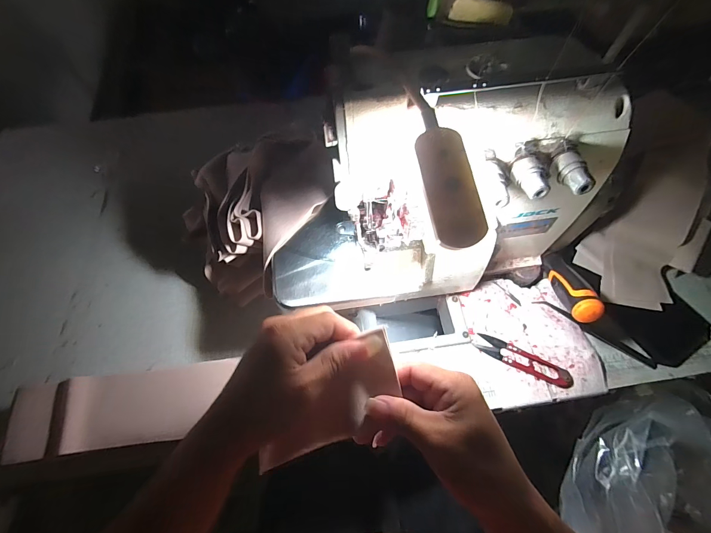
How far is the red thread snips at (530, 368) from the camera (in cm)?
37.8
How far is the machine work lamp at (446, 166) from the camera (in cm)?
21.2
